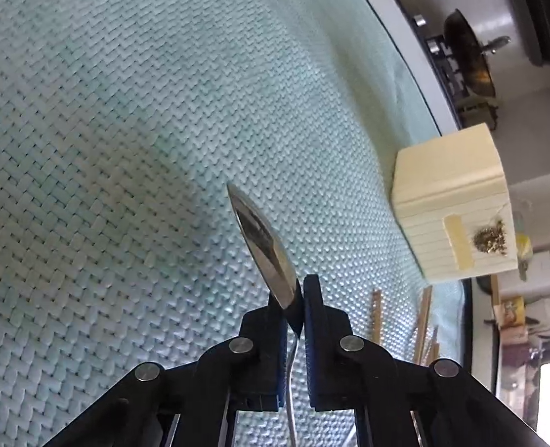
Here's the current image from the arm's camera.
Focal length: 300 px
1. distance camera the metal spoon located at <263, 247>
0.101 m
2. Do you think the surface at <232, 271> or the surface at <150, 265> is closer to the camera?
the surface at <150, 265>
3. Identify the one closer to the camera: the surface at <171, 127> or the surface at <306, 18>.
the surface at <171, 127>
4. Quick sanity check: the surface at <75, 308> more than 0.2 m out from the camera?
no
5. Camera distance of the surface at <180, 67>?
0.132 m
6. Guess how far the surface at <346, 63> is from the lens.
0.306 m
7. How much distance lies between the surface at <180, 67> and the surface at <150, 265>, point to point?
0.095 m
